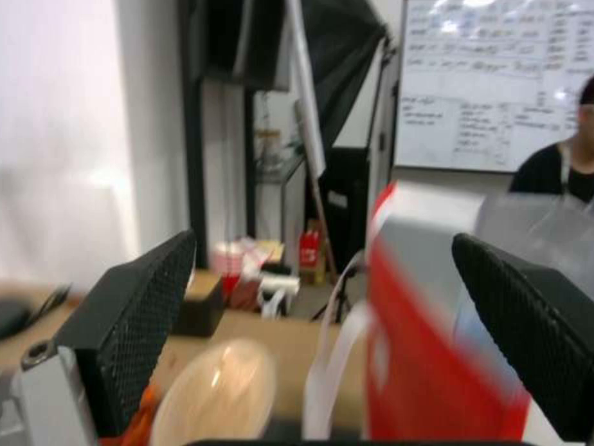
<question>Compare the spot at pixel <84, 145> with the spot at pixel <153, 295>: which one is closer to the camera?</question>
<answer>The spot at pixel <153, 295>.</answer>
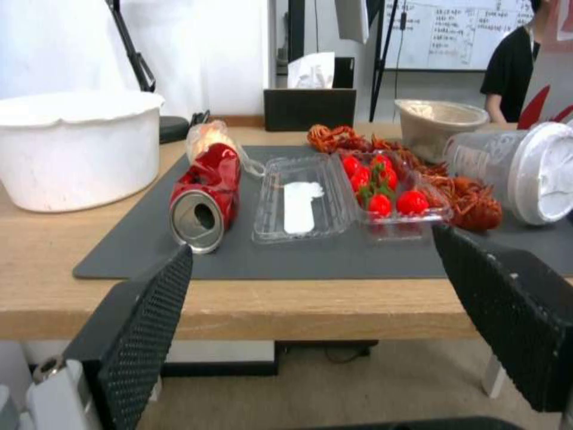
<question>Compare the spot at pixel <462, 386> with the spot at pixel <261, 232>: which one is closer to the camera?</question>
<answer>The spot at pixel <261, 232>.</answer>
